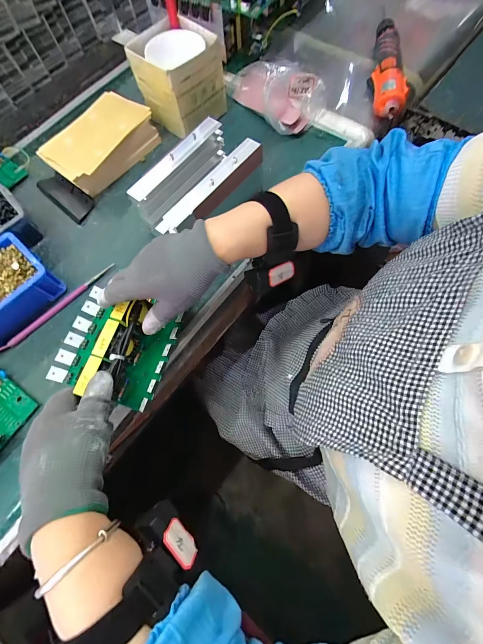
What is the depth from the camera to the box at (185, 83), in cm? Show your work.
Opposite edges: (165, 17), (216, 118)
Real size across the view ≈ 19.2 cm
Size in the image = √((216 − 165)² + (118 − 17)²) = 113 px
Focal length ≈ 290 px
Distance from the camera = focal length × real size ÷ size in the image = 290 × 19.2 ÷ 113 = 49.3 cm
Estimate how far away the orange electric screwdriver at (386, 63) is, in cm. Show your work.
Opposite edges: (379, 23), (395, 119)
Real size across the view ≈ 17.7 cm
Size in the image = √((395 − 379)² + (119 − 23)²) = 97 px
Distance from the camera = focal length × real size ÷ size in the image = 290 × 17.7 ÷ 97 = 52.9 cm
